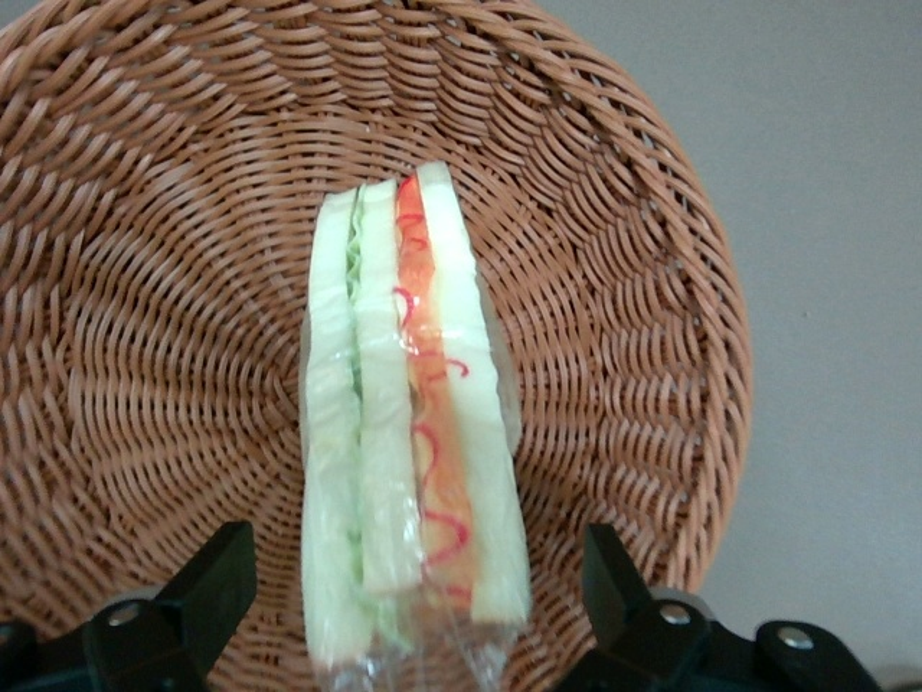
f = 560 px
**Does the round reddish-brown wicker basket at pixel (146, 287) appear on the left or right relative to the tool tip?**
Left for the round reddish-brown wicker basket at pixel (146, 287).

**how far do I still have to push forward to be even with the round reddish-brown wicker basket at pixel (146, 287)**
6 cm ahead.

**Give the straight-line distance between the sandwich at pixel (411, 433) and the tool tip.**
5 cm, roughly.

